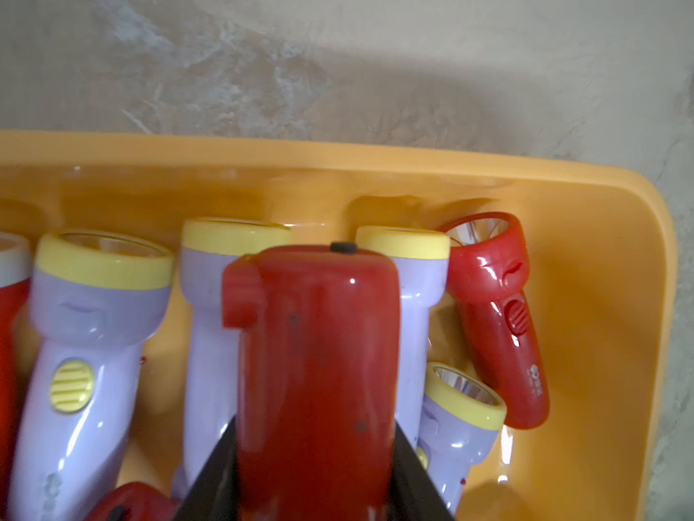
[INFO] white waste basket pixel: Not visible
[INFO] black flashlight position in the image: No black flashlight in view
